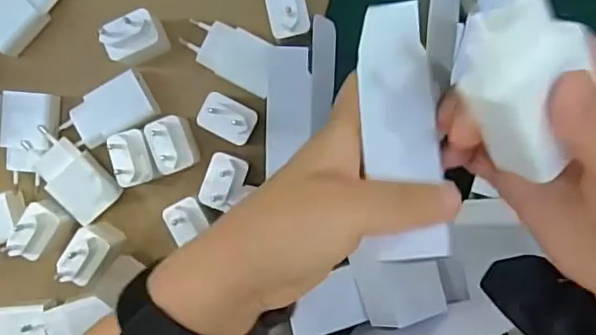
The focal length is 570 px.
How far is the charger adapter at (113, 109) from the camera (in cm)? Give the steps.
Edges: (68, 125), (144, 82)
True size ≈ 6.8 cm
Size in pixels = √((144 − 68)² + (125 − 82)²) = 87 px
Depth = focal length × true size ÷ size in pixels = 570 × 6.8 ÷ 87 = 44.6 cm
